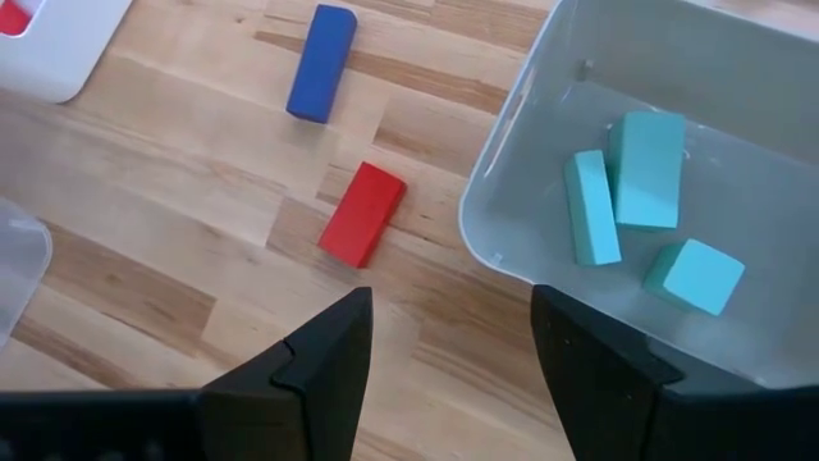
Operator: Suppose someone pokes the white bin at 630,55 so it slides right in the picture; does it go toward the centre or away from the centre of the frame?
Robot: away from the centre
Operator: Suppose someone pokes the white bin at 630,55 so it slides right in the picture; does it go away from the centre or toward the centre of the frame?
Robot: away from the centre
